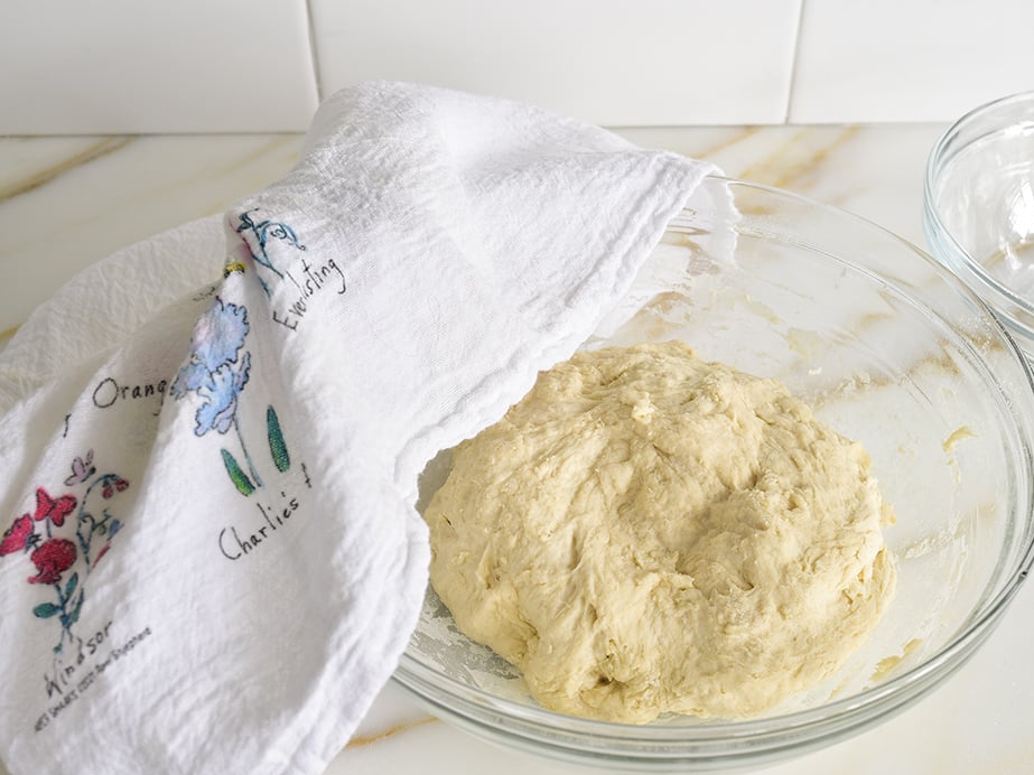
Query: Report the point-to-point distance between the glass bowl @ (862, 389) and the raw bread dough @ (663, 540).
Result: Going straight from the glass bowl @ (862, 389) to the raw bread dough @ (663, 540) covers 14.2 cm.
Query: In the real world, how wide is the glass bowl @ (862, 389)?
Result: The physical width of the glass bowl @ (862, 389) comes out to 24.2 cm.
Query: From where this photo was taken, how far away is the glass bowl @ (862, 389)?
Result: The camera sees the glass bowl @ (862, 389) at a depth of 73.1 cm.
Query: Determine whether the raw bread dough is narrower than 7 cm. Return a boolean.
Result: False
